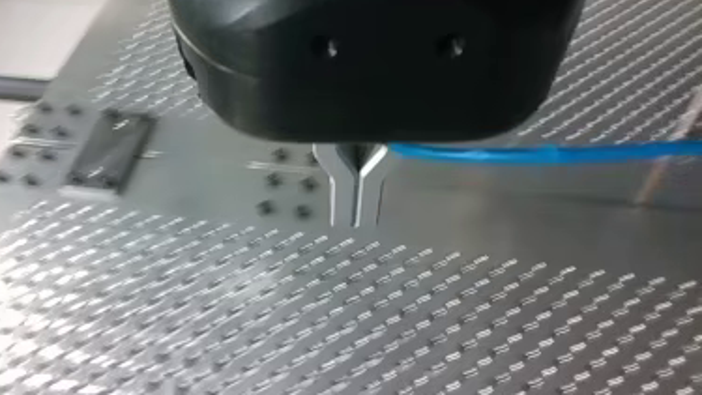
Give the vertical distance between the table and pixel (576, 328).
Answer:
0.0 inches
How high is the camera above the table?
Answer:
14.5 inches
